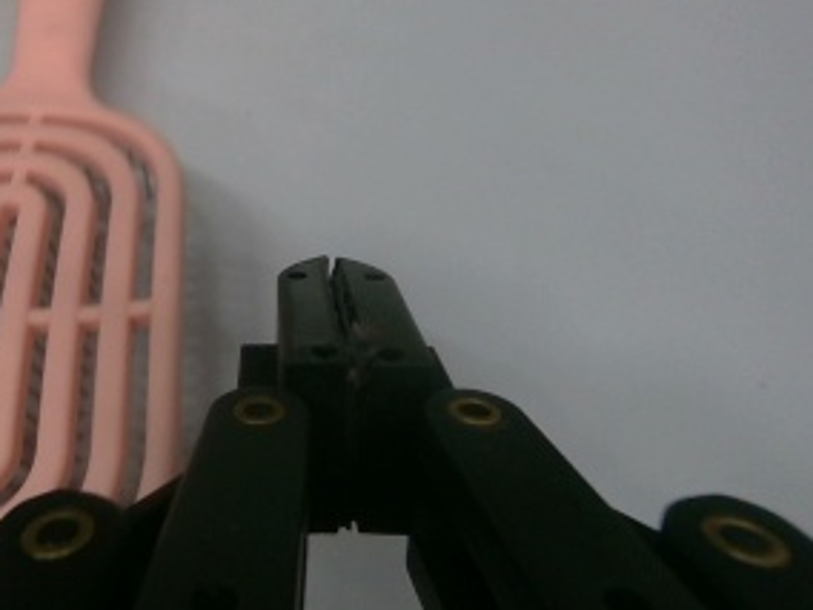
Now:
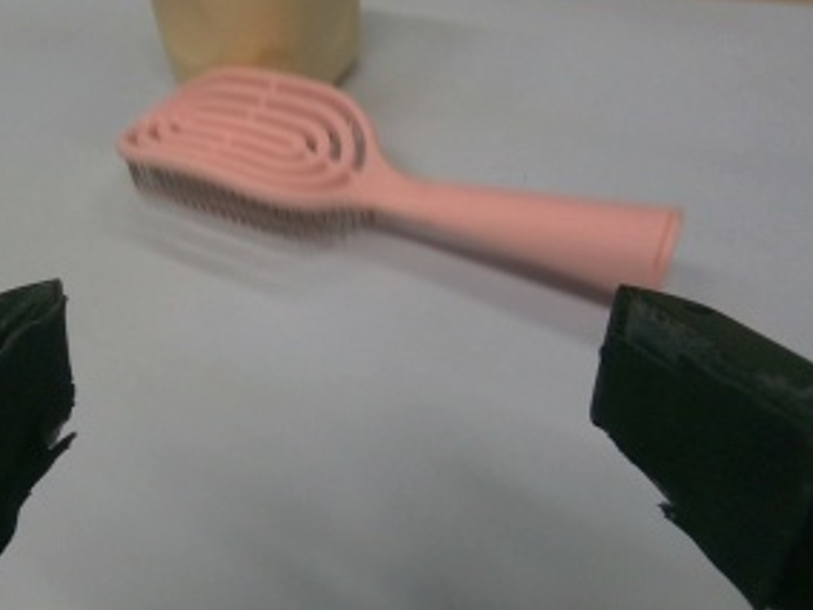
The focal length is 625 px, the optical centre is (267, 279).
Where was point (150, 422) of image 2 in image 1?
out of view
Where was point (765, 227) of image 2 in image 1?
[525, 222]
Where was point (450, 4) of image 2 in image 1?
out of view
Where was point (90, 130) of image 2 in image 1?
out of view
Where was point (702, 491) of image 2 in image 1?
on the gripper
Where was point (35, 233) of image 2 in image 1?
out of view
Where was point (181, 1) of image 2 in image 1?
out of view
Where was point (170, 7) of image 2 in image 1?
out of view
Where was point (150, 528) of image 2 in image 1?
out of view
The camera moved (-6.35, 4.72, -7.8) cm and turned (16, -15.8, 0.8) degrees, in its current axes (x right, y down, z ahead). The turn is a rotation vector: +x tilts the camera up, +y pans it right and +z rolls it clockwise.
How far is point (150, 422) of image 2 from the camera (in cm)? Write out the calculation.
Same point in image 1: out of view, so can't triangulate
Depth: about 20.9 cm
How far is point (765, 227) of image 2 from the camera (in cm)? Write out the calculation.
Same point in image 1: (525, 222)
Lens distortion: small
Corrected for the turn = (525, 222) rotated by (-16, 15.8, -0.8) degrees = (766, 399)
Shift in y = 399 - 227 = 172 px
Pixels from centre = 399 - 279 = 120 px
Depth = (focal length * move down - pixels from centre * move ahead) / shift = (625 * 4.72 - 120 * (-7.8)) / 172 = (2950 - (-936)) / 172 = 3886 / 172 = 22.6 cm
